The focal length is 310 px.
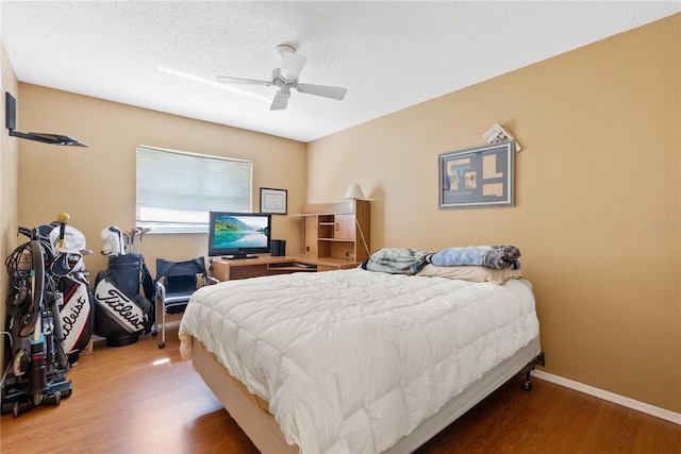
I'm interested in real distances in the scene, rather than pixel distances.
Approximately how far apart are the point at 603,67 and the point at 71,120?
4.70 metres

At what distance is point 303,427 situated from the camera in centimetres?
102

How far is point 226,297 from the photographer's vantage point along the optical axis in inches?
72.4

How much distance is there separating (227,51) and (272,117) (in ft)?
4.81

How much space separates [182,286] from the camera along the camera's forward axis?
372 centimetres

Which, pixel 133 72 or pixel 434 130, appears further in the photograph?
pixel 434 130

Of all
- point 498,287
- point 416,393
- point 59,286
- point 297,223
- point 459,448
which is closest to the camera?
point 416,393

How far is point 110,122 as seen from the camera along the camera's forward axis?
11.0 ft

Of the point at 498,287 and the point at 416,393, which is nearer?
the point at 416,393

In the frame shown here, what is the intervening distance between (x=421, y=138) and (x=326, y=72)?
1282mm

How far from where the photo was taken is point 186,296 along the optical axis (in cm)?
336

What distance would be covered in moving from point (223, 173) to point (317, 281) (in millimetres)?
2628

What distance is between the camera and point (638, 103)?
6.86 feet

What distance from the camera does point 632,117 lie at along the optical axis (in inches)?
83.3

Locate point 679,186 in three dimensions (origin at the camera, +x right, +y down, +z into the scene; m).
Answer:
(2.11, -0.25, 1.93)

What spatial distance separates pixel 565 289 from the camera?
240 cm

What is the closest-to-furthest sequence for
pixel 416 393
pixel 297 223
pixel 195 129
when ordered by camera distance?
1. pixel 416 393
2. pixel 195 129
3. pixel 297 223

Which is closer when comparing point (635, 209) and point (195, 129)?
point (635, 209)

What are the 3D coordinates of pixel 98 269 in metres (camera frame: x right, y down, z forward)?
(-2.58, 0.45, 3.31)

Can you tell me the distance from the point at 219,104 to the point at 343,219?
1.97 metres

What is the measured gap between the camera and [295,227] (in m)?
4.93

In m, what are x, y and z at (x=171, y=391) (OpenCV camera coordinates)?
(-1.24, 1.21, 2.28)

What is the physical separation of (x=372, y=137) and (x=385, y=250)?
5.52 ft
